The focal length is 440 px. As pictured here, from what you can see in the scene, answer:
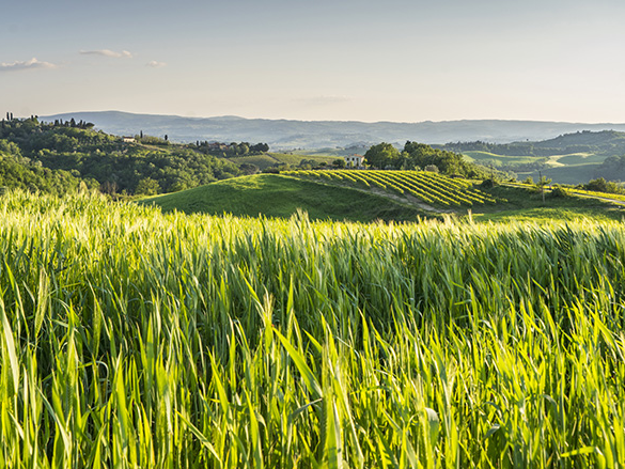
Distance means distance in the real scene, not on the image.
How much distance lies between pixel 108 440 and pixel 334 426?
874 mm

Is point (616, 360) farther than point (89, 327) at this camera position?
No

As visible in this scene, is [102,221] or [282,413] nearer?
[282,413]

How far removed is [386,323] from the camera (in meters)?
2.79

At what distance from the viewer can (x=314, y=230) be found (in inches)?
177

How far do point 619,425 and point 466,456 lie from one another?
432mm

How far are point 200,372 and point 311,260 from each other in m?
1.36

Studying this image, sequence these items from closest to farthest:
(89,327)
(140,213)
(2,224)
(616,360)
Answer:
(616,360) → (89,327) → (2,224) → (140,213)

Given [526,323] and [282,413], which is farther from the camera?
[526,323]

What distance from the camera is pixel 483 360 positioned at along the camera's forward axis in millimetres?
1719

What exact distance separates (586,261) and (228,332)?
296 centimetres

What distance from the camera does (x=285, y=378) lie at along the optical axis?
5.35 ft

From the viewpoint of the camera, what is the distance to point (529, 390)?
1.53 meters

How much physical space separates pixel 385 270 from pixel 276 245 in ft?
3.08

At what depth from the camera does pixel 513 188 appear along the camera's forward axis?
7115cm

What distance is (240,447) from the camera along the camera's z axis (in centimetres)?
117

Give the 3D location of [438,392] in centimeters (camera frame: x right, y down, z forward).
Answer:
(41, 51, 143)

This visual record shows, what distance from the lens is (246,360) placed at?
153 cm

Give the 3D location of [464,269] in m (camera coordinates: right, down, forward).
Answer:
(1.25, 0.29, 3.66)

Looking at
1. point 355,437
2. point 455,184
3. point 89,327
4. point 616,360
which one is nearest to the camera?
point 355,437

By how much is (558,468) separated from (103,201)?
10525mm

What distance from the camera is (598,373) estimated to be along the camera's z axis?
1683 millimetres

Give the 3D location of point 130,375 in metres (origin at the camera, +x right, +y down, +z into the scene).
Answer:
(-0.68, 0.53, 1.62)
